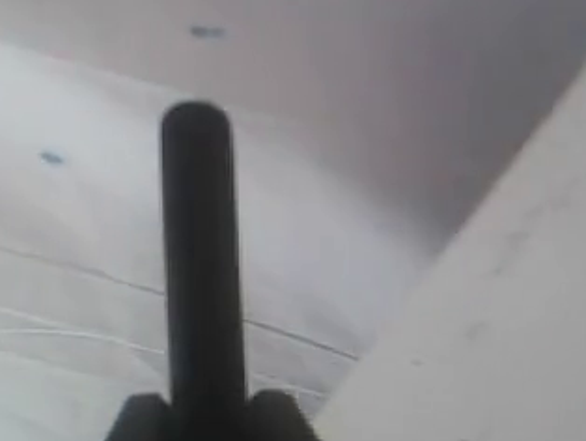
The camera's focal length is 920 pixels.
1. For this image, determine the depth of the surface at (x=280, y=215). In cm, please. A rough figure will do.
Close to 44 cm.
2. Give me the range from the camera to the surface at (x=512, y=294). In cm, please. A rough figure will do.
It's 28 cm away.
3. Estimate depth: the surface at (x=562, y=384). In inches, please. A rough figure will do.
Around 10 in.
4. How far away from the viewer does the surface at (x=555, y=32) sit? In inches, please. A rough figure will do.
Somewhere near 15 in.
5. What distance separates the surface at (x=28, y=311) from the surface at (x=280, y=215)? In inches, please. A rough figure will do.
approx 7 in
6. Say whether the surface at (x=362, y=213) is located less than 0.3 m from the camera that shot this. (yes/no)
No.
